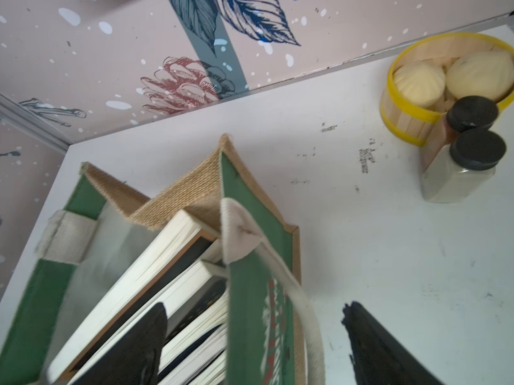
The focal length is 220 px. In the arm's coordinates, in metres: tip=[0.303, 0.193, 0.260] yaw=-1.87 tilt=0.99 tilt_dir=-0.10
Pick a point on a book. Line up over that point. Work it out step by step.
Book: pixel (187, 237)
Spot straight below the gripper: (310, 315)
Offset right in the image ≈ -0.071 m
Offset up in the image ≈ 0.049 m
Image right, in the arm's axes = (cos(yaw), sin(yaw)) = (cos(-1.87), sin(-1.87)) = (-0.295, -0.956)
Image up, in the arm's axes = (-sin(yaw), cos(yaw)) = (0.956, -0.295)
Move = offset right * image right + offset up * image up = -0.071 * (-0.295, -0.956) + 0.049 * (0.956, -0.295) = (0.068, 0.053) m
Target = tip + move = (0.303, 0.193) + (0.068, 0.053) = (0.371, 0.246) m
Length of the move = sqrt(0.068^2 + 0.053^2) = 0.086 m
Lined up to begin with (within 0.02 m)? 0.086 >= 0.02, so no
